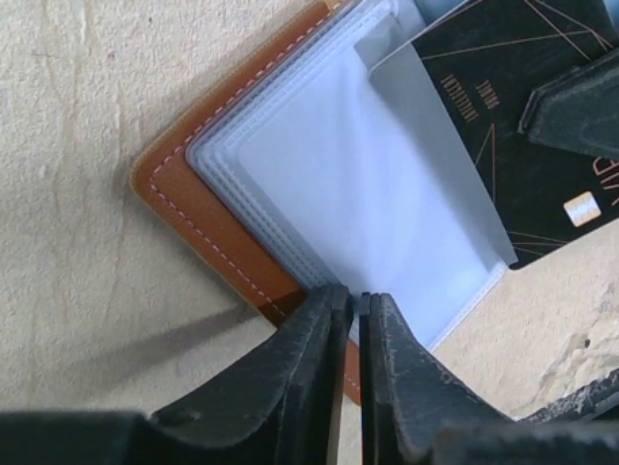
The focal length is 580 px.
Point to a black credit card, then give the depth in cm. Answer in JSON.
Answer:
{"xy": [530, 39], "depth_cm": 12.9}

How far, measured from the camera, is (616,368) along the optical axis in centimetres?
25.3

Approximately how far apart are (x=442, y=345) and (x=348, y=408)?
1.49 inches

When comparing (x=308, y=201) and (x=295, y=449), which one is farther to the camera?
(x=308, y=201)

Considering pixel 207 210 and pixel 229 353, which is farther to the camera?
pixel 229 353

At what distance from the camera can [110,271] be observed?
135 millimetres

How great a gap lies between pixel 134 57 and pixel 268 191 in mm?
39

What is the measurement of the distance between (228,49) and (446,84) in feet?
0.17

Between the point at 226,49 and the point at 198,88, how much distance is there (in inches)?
0.41

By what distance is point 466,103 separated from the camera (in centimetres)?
14.1

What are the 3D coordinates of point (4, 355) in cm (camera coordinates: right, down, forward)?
(-6.4, 2.6, 13.3)

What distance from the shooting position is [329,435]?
120 mm

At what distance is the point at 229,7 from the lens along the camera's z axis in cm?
12.4

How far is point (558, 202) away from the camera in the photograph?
157 millimetres

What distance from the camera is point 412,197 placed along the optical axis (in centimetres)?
15.0

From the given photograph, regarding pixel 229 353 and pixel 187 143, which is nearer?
pixel 187 143

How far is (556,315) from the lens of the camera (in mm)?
217

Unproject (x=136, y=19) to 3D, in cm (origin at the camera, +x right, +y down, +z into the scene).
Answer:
(-3.4, -4.2, 11.8)
